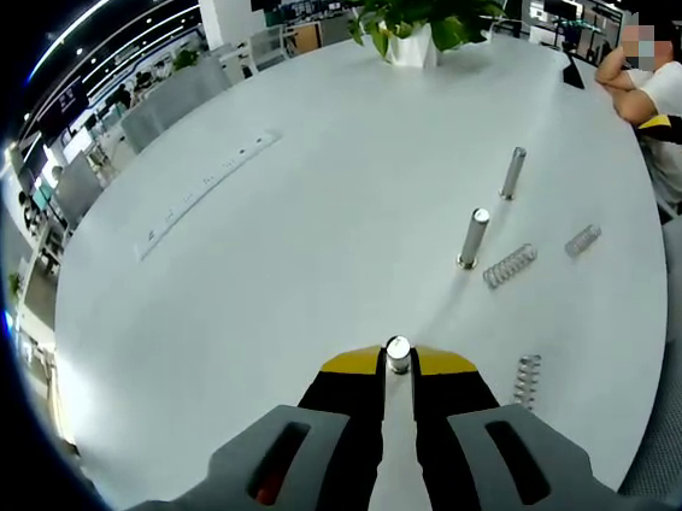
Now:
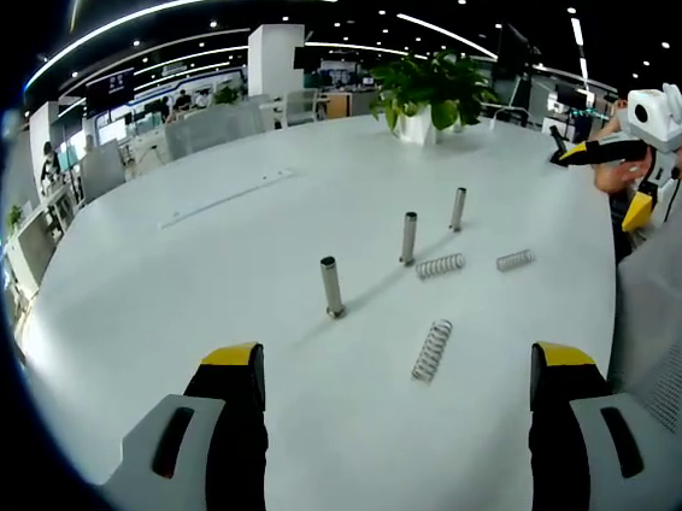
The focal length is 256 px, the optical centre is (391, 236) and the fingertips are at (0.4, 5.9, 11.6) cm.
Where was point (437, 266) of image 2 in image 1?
[507, 268]
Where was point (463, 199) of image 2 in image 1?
[520, 165]
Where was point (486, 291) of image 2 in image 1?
[564, 293]
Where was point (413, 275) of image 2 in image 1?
[479, 282]
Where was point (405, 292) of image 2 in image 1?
[478, 311]
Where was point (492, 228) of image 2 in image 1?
[546, 190]
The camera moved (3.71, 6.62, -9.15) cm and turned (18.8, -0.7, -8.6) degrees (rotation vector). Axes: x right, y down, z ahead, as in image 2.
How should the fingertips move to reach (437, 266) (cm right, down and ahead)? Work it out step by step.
Same point in image 1: (507, 268)
Lens distortion: small
Without the rotation = (507, 268) rotated by (-18.8, 0.7, 8.6) degrees = (511, 381)
Shift in y = 381 - 266 = 115 px
Pixels from centre = 381 - 236 = 145 px
Depth = (focal length × move down - pixels from centre × move ahead) / shift = (256 × 6.62 - 145 × (-9.15)) / 115 = (1694.72 - (-1326.75)) / 115 = 3021.47 / 115 = 26.3 cm
Right of the camera ≈ 4.9 cm
Down from the camera ≈ 3.1 cm
From the fingertips = (right, down, depth) - fingertips = (4.9, 3.1, 26.3) - (0.4, 5.9, 11.6) = (4.5, -2.8, 14.7) cm
Between the fingers? no
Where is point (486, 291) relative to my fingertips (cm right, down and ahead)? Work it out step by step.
Same point in image 1: (564, 293)
Lens distortion: too large to triangulate
Depth ≈ 23.5 cm
Right of the camera ≈ 9.3 cm
Down from the camera ≈ 5.3 cm
From the fingertips = (right, down, depth) - fingertips = (9.3, 5.3, 23.5) - (0.4, 5.9, 11.6) = (8.9, -0.6, 11.9) cm
Between the fingers? no
